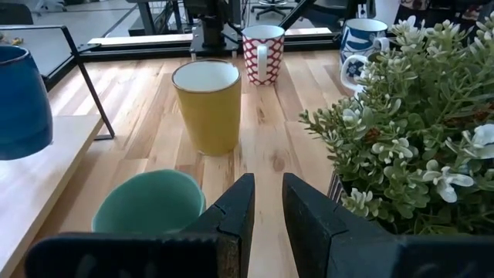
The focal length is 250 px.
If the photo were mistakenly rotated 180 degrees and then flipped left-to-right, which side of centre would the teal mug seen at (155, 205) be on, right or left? left
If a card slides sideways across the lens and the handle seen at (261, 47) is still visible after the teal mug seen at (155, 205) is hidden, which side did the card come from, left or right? left
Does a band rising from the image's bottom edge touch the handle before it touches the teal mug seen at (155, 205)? no
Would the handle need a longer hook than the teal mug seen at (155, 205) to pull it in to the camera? yes
